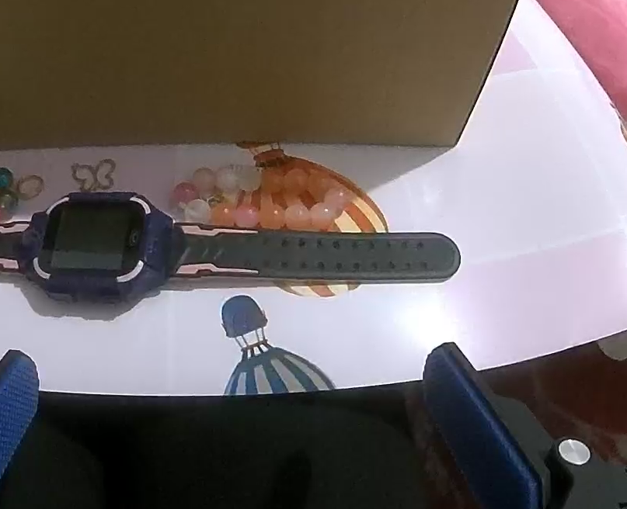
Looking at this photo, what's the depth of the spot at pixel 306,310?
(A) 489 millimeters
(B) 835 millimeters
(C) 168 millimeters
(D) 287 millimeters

C

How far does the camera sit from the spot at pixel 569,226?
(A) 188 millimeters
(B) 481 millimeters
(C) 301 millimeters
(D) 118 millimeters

A

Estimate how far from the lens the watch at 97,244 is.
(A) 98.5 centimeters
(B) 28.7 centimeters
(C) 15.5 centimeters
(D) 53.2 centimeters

C

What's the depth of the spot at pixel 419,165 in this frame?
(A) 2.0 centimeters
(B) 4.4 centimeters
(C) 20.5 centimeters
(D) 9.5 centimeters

C

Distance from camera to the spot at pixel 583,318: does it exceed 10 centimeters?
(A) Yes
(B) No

A

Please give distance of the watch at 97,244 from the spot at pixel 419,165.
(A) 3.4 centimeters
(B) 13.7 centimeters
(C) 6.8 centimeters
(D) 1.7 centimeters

B

